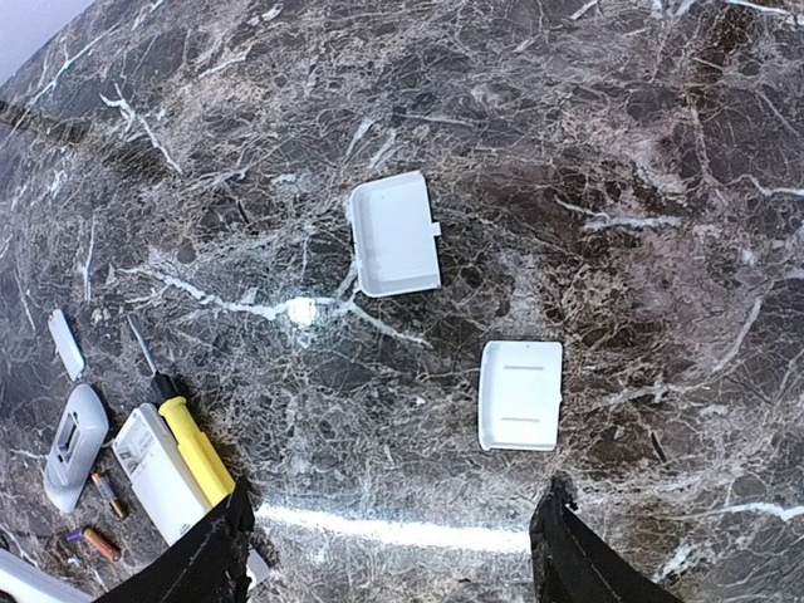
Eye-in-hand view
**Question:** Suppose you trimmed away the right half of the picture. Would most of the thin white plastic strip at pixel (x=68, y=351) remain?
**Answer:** Yes

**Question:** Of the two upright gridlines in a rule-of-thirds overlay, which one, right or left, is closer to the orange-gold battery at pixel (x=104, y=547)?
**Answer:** Left

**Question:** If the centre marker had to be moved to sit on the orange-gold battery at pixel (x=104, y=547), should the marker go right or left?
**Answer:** Left

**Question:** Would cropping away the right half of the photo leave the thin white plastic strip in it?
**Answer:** Yes

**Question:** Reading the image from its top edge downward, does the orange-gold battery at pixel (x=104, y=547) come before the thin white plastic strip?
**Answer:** No

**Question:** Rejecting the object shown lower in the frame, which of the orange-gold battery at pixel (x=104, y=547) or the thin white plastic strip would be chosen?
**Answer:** The thin white plastic strip

